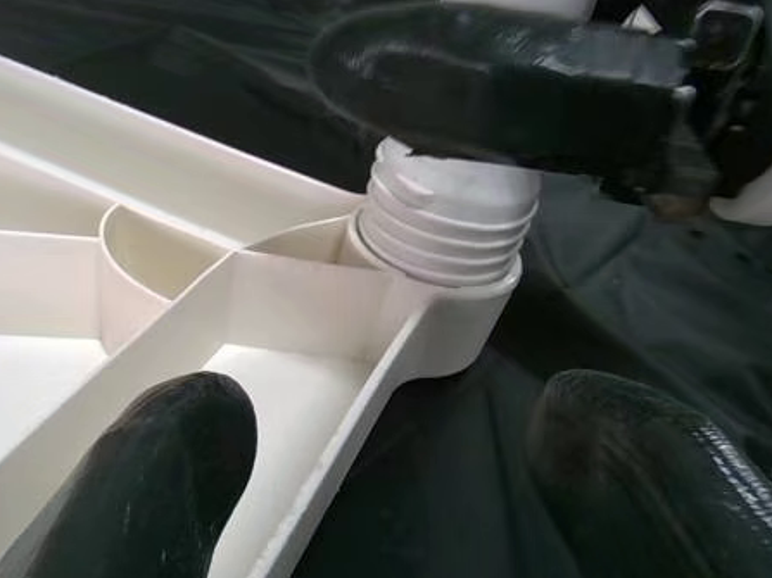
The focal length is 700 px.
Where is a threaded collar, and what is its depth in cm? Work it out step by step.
Location: (449, 228)
Opposite edges: (364, 201), (524, 237)
Apparent span = sqrt((524 - 364)^2 + (237 - 201)^2) = 164 px
Real span ≈ 4.6 cm
Depth = focal length * real span / apparent span = 700 * 4.6 / 164 = 19.6 cm
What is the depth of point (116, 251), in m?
0.199
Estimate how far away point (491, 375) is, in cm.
24.4
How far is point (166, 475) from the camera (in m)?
0.073
